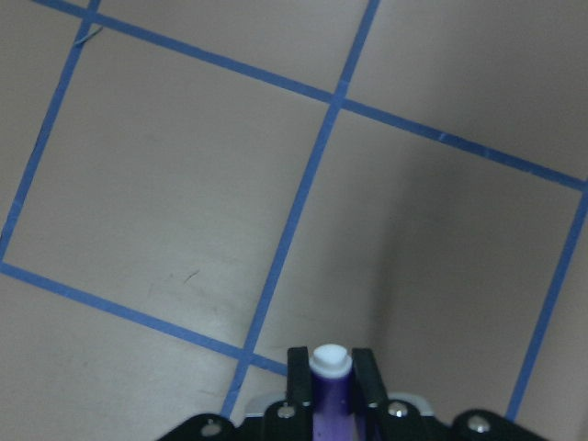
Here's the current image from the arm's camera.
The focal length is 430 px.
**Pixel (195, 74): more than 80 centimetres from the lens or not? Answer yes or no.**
no

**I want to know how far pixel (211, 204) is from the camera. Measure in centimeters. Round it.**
38 centimetres

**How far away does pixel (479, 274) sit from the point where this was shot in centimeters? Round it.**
38 centimetres

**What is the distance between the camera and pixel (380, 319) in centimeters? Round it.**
38 centimetres

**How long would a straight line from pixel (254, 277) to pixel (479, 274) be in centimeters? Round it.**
20 centimetres

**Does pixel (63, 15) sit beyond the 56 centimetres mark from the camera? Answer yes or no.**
no

